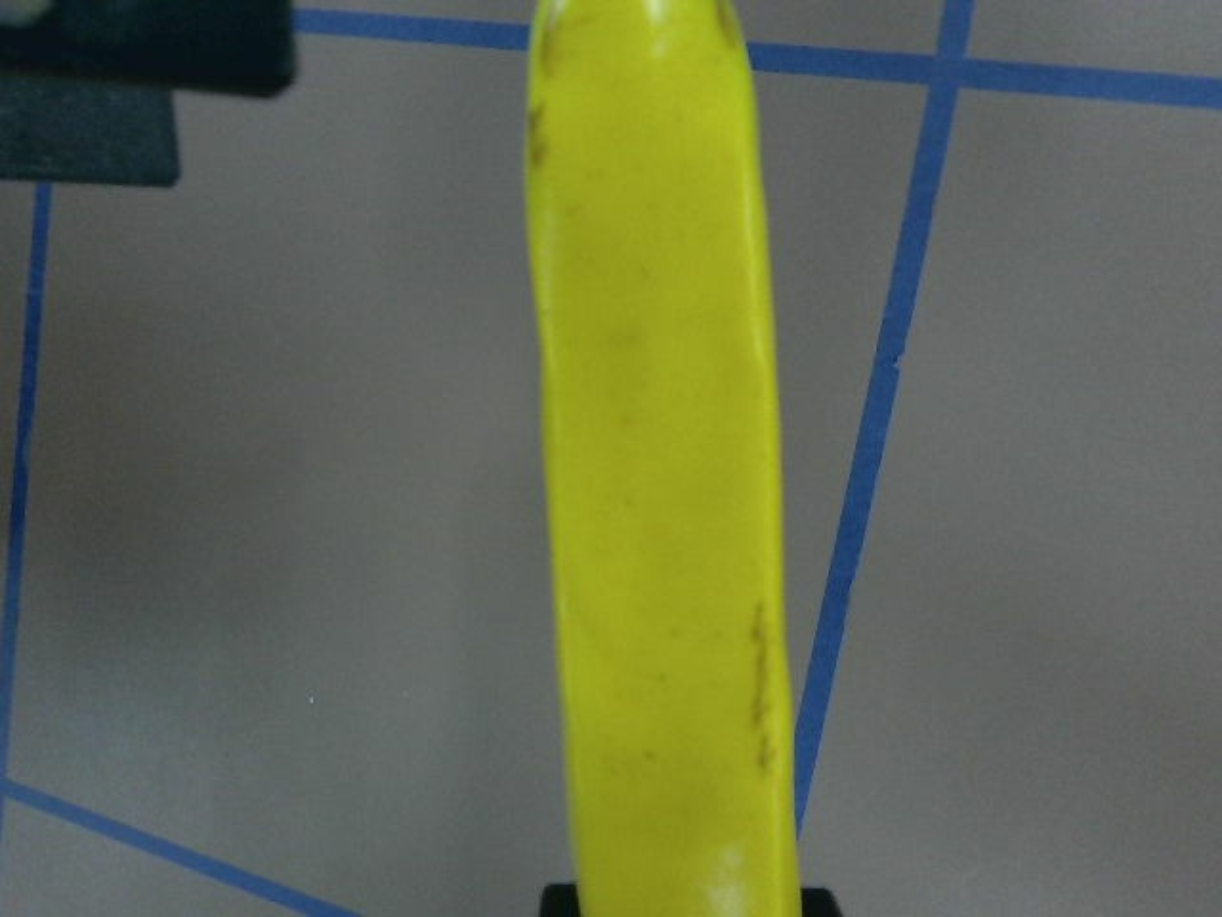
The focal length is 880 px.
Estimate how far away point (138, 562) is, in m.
0.431
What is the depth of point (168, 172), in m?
0.140
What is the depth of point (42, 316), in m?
0.434
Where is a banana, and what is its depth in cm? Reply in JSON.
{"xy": [646, 224], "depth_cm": 11.5}
